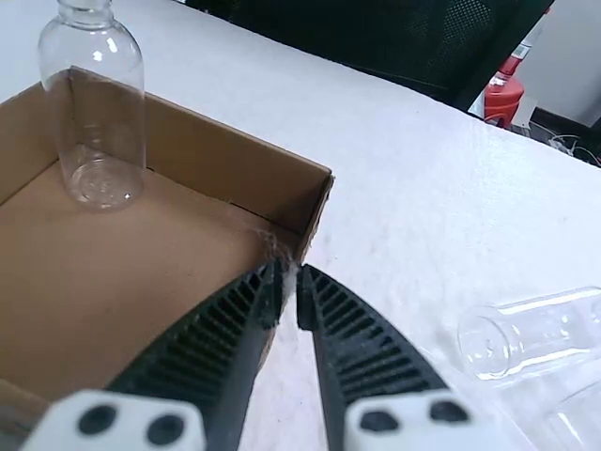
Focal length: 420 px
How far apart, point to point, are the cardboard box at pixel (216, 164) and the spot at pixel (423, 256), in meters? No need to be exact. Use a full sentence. The distance separating the cardboard box at pixel (216, 164) and the spot at pixel (423, 256) is roughly 0.15 m.
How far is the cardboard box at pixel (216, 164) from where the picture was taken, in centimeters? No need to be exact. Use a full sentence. The cardboard box at pixel (216, 164) is at a depth of 25 cm.
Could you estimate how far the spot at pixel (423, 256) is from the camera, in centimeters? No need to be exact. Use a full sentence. The spot at pixel (423, 256) is at a depth of 29 cm.
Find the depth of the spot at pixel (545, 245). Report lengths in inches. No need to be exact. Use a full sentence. Seen from the camera, the spot at pixel (545, 245) lies at a depth of 13 in.
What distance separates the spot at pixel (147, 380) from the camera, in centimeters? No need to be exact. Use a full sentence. The range from the camera to the spot at pixel (147, 380) is 9 cm.
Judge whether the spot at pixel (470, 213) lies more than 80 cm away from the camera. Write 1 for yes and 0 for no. 0
